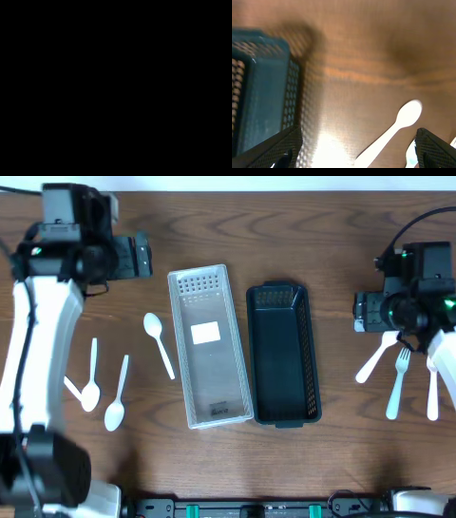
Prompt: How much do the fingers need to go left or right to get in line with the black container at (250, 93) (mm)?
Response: To be in line with the black container at (250, 93), the fingertips should slide 201 mm left.

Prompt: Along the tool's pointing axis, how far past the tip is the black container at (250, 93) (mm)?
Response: The forward offset of the black container at (250, 93) from the gripper's fingertips along the tool axis is 177 mm.

